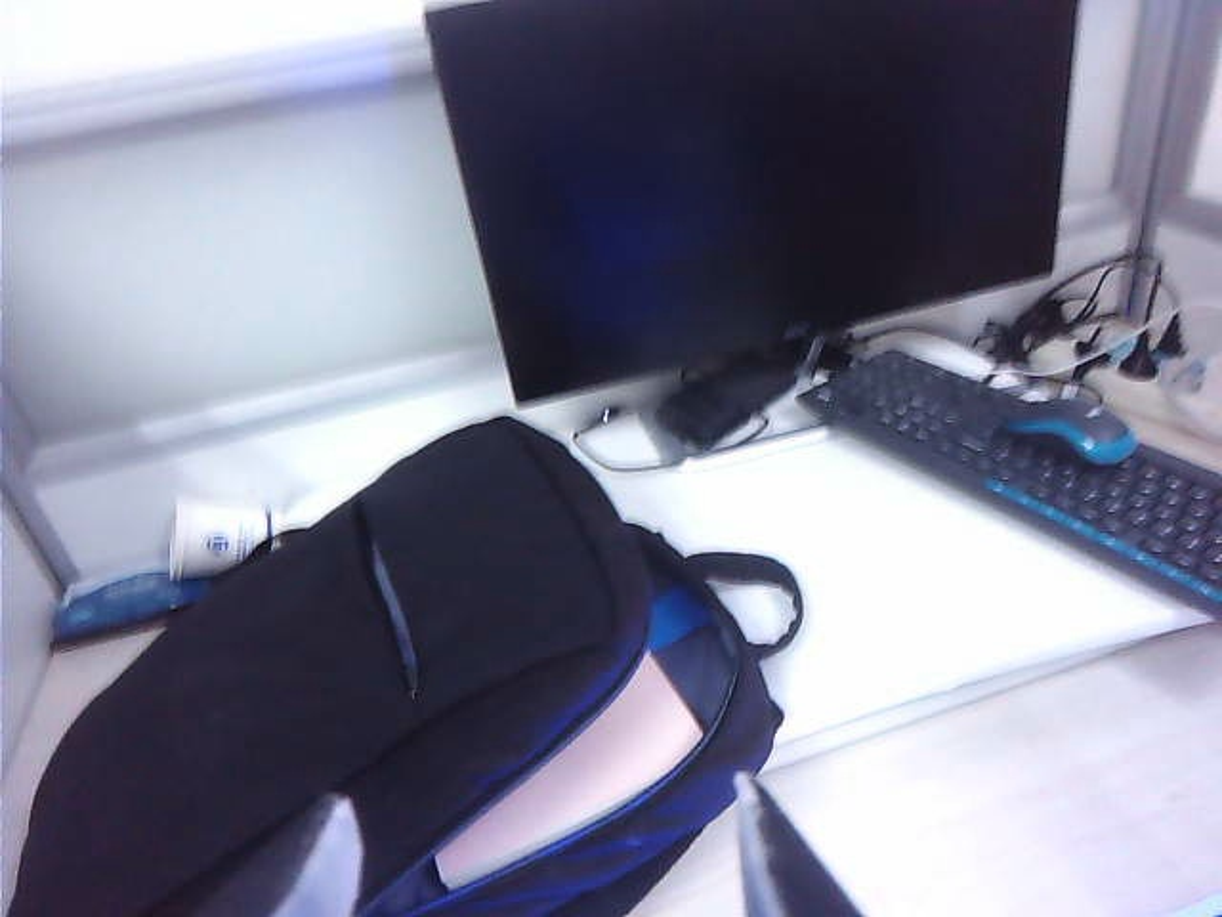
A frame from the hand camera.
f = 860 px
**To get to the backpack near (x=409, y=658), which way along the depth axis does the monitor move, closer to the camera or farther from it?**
Closer

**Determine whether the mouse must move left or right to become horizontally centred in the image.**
Left

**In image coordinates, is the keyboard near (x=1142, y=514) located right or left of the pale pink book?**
Right

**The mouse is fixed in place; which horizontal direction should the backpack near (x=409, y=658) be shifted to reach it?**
Right

